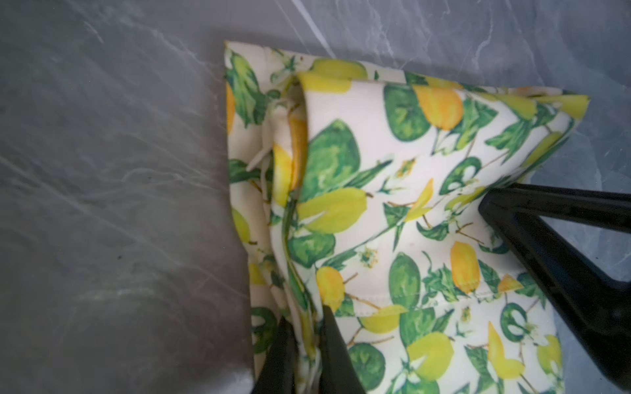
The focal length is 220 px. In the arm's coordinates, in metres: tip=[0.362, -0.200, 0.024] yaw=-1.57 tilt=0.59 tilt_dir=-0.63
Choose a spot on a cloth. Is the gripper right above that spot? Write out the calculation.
Cloth: pixel (369, 152)
Where the gripper would land: (302, 308)
Error right in the image ≈ 0.007 m
Error up in the image ≈ 0.062 m
Image right, in the arm's axes = (cos(yaw), sin(yaw)) = (cos(-1.57), sin(-1.57)) = (0.001, -1.000)
Image up, in the arm's axes = (-sin(yaw), cos(yaw)) = (1.000, 0.001)
Move = error right × image right + error up × image up = 0.007 × (0.001, -1.000) + 0.062 × (1.000, 0.001) = (0.062, -0.007) m
New position = tip + move = (0.362, -0.200) + (0.062, -0.007) = (0.424, -0.207) m
Length of the move = √(0.062² + (-0.007)²) = 0.062 m
Lined up (within 0.02 m)? 0.062 ≥ 0.02, so no
